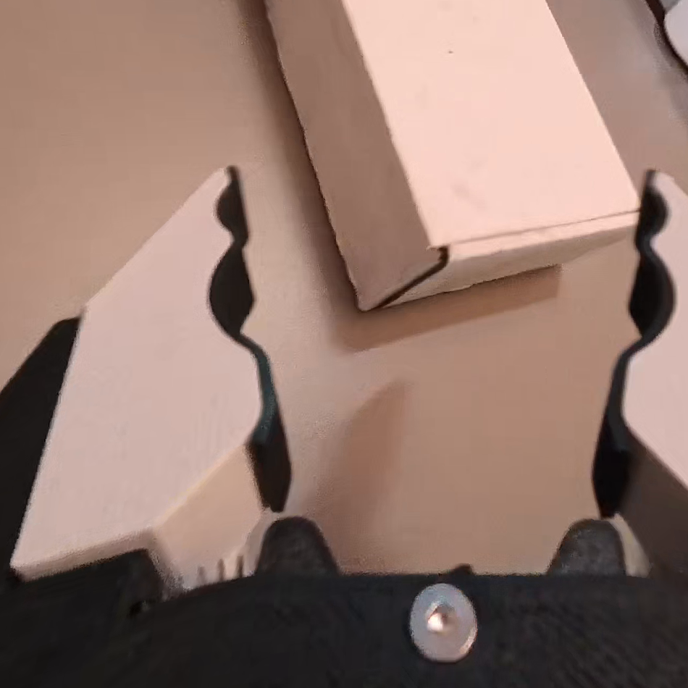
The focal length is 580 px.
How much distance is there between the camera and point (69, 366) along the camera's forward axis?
0.288 feet

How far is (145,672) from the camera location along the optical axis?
5.7cm

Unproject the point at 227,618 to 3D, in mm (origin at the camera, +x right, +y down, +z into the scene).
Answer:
(-9, 22, 59)

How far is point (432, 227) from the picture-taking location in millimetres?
168

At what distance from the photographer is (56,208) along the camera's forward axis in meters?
0.185

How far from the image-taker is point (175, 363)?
3.38 inches

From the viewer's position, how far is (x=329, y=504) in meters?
0.197

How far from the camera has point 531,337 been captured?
0.791ft

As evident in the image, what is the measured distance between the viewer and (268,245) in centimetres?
20.7

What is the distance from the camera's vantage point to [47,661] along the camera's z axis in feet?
0.206
